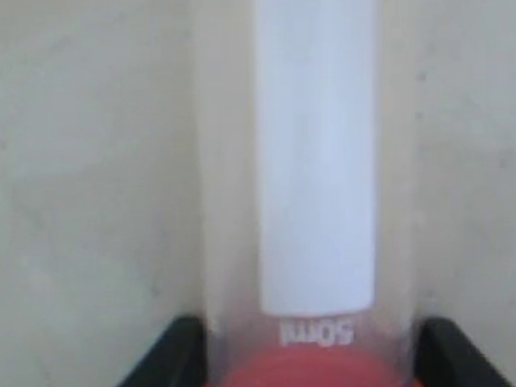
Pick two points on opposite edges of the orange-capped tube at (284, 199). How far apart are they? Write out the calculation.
True size ≈ 3.1 cm
Edges: (204, 201), (413, 198)
Apparent size = sqrt((413 - 204)^2 + (201 - 198)^2) = 209 px
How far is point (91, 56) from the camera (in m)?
0.108
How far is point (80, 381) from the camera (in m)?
0.126
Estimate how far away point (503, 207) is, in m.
0.116
